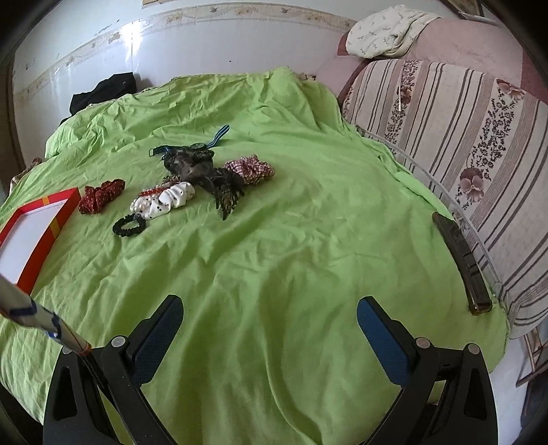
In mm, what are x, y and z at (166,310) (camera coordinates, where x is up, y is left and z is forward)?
(-36, 50, 88)

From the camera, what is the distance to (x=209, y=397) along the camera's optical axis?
11.5cm

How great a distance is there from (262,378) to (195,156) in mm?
339

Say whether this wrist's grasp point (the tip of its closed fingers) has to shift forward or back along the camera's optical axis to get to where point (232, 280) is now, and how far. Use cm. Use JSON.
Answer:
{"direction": "forward", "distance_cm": 6.5}

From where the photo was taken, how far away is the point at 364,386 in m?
0.120

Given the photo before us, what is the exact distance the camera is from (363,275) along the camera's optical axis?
184 millimetres

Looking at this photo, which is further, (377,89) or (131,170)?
(377,89)

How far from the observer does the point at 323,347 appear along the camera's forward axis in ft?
0.486

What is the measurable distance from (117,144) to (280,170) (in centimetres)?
54.2

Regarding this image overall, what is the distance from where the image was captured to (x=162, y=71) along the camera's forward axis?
23.83 inches

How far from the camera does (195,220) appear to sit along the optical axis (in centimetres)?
26.8

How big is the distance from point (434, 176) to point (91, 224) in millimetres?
607

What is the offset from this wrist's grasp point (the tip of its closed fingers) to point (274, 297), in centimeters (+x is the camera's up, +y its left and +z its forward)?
(-1.6, -0.2, 4.5)

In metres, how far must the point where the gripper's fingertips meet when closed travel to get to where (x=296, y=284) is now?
0.065

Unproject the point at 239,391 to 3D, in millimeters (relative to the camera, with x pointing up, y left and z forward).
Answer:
(-111, 23, 120)

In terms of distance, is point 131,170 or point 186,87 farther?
point 186,87

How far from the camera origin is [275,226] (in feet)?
0.854

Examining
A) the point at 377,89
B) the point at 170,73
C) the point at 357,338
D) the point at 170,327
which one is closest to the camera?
the point at 170,327

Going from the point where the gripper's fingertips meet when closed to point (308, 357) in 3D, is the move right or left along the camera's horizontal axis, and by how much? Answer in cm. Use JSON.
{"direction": "right", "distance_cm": 2.8}

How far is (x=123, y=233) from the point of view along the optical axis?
237 mm

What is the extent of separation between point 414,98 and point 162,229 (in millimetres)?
546

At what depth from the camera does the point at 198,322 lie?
154 mm

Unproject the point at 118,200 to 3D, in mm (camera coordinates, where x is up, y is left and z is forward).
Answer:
(64, 268, 296)

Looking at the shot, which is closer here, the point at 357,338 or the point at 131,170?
the point at 357,338

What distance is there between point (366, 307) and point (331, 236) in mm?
160

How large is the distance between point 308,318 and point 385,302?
73 mm

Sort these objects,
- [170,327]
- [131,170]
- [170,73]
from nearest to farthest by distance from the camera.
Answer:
1. [170,327]
2. [131,170]
3. [170,73]
